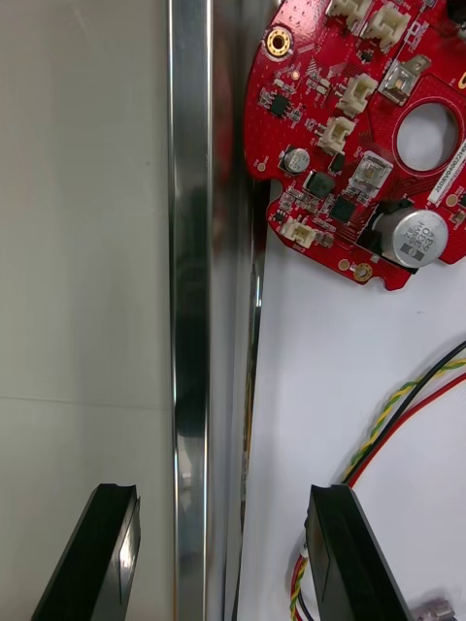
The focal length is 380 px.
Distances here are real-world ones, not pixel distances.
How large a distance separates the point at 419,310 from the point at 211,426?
0.259 ft

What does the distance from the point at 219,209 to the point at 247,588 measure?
0.160m

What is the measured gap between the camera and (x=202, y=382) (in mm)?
107

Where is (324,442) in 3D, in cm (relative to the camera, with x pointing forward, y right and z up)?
(14.3, 3.7, -5.0)

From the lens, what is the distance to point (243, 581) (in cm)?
16.3

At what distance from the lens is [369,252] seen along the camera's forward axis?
0.118 m

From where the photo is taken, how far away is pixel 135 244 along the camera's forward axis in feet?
0.430

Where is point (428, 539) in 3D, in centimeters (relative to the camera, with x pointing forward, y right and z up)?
(15.2, 8.2, -9.2)

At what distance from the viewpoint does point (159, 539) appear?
16.5 cm

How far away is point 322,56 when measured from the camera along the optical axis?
3.91 inches

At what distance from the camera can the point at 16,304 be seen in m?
0.140

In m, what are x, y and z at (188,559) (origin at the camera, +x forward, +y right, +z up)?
(0.126, -0.012, -0.083)

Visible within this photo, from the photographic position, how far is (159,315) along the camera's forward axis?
0.451 feet

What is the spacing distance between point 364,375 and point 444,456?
1.81 inches

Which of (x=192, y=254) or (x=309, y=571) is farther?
(x=309, y=571)

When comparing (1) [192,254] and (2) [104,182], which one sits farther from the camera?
(2) [104,182]

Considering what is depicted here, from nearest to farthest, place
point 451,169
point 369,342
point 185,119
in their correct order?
point 185,119
point 451,169
point 369,342

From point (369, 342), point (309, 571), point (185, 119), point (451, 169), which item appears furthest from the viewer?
point (309, 571)

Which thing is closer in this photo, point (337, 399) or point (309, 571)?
point (337, 399)

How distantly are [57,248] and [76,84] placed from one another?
5.3 centimetres

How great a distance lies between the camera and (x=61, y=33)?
116mm

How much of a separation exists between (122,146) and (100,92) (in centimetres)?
1.7

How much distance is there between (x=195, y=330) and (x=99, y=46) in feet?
0.303
